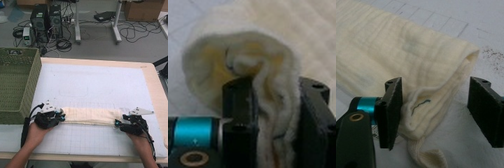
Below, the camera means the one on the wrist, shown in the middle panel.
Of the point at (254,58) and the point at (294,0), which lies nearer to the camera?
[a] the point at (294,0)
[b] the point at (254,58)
b
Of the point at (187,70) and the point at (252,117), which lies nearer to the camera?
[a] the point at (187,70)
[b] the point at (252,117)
b
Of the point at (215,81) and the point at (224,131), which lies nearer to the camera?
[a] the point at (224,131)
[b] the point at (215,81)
a
